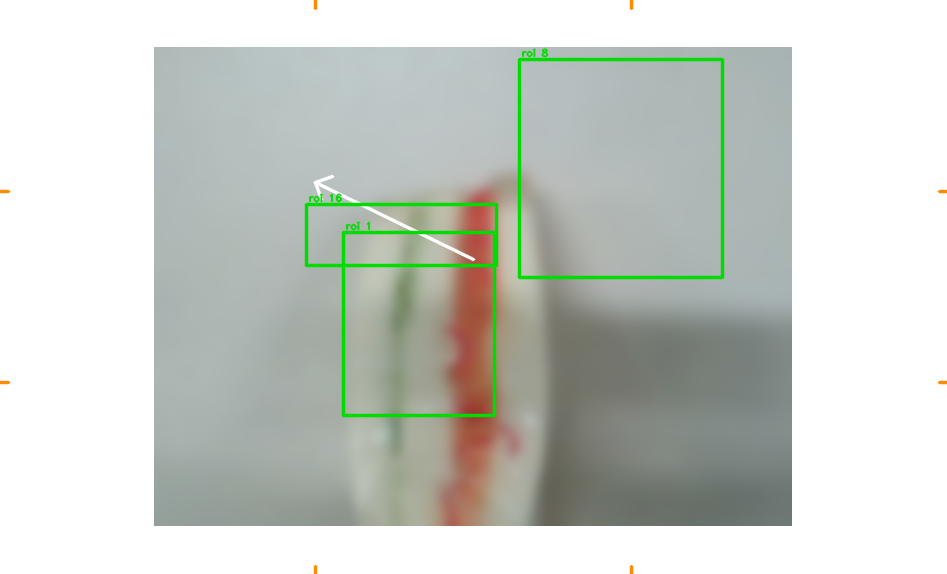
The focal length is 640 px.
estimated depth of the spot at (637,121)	208 millimetres.
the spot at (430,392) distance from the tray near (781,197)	134 millimetres.
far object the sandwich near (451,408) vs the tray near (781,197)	The tray.
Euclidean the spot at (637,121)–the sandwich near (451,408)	116 millimetres.
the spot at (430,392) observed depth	152 millimetres.
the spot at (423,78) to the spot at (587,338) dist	101 millimetres.
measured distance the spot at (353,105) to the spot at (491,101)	45 millimetres.
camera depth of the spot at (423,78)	213 millimetres.
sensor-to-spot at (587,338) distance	217 millimetres.
